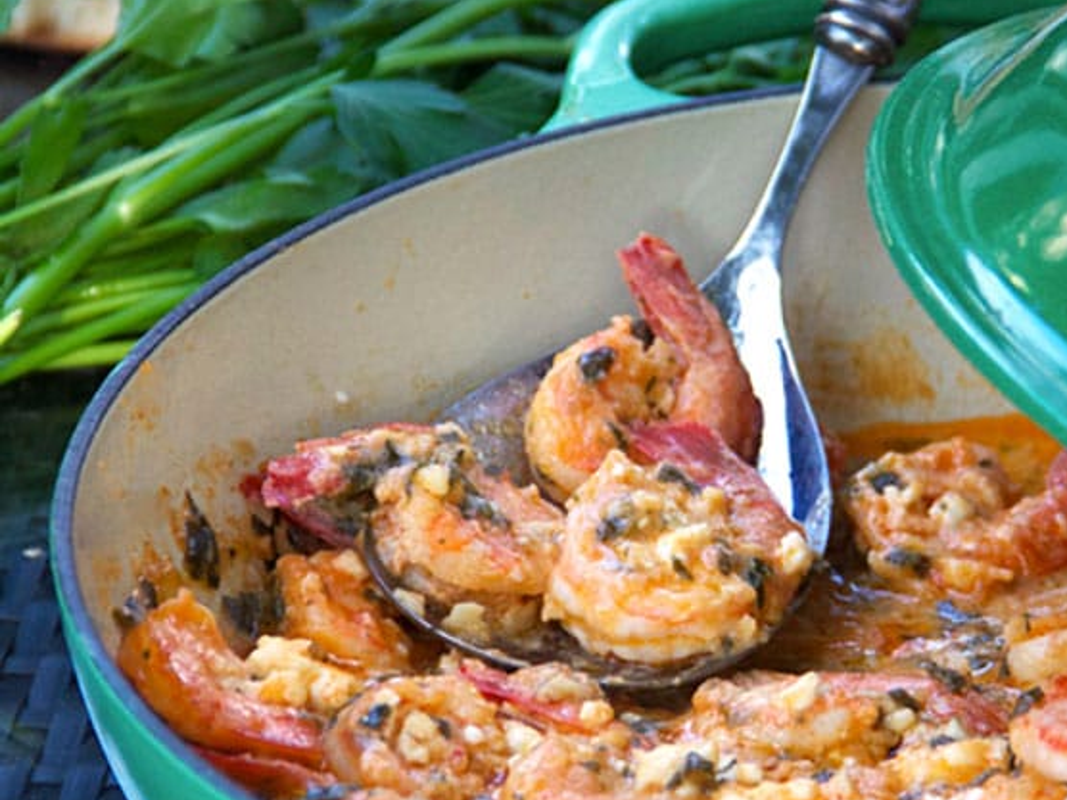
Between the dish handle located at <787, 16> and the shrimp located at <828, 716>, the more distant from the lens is the dish handle.
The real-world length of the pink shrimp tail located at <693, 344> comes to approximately 2.0 inches.
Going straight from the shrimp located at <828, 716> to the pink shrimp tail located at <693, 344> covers 4.1 inches.
